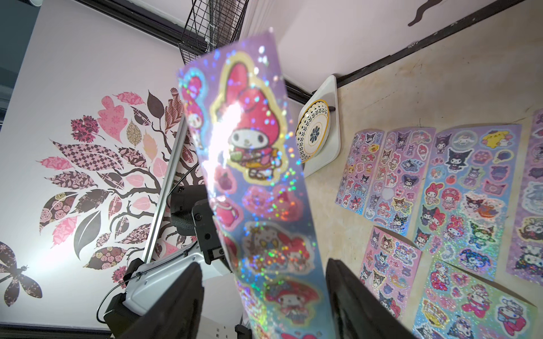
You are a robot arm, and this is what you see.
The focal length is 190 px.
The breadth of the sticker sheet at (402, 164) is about 8.0 centimetres.
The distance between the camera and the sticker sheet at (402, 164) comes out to 33.2 centimetres.
